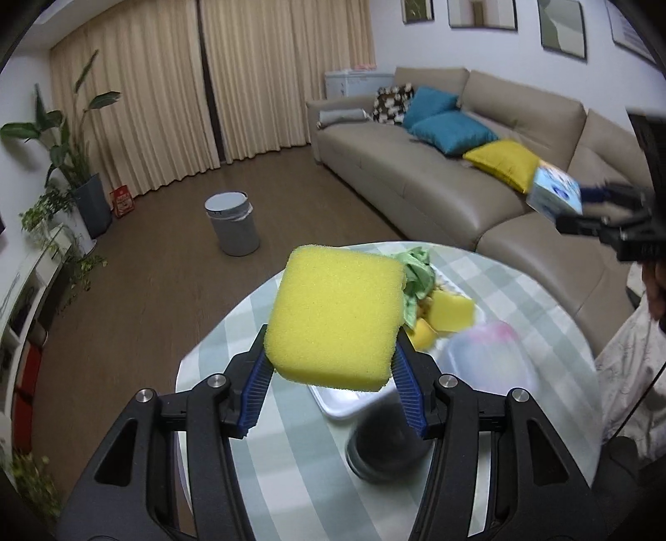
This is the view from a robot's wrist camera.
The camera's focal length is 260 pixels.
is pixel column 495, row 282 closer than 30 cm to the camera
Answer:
no
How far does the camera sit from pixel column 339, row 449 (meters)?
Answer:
about 0.250 m
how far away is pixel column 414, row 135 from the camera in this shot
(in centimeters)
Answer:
about 129.8 cm
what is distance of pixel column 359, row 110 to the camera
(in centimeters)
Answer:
about 174.3 cm
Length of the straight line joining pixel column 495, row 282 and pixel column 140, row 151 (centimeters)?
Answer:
about 296.6 cm
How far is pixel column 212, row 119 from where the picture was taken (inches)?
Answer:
about 81.2 in
